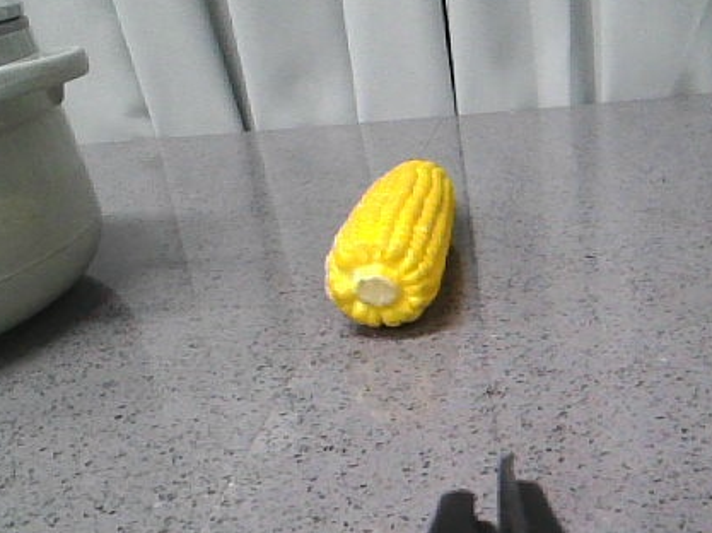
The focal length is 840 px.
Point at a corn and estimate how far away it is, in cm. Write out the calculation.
Position in the image: (386, 258)
Opposite edges: (346, 221), (445, 263)
Size in pixels = sqrt((445 - 346)^2 + (263 - 221)^2) = 108 px
True size ≈ 4.9 cm
Depth = focal length * true size / size in pixels = 840 * 4.9 / 108 = 38.1 cm
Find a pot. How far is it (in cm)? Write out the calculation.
Position in the image: (17, 210)
Opposite edges: (18, 2), (18, 322)
Size in pixels = 322 - 2 = 320 px
True size ≈ 15.1 cm
Depth = focal length * true size / size in pixels = 840 * 15.1 / 320 = 39.6 cm
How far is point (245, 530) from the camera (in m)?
0.257
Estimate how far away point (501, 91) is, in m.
0.753
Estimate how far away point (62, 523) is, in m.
0.271
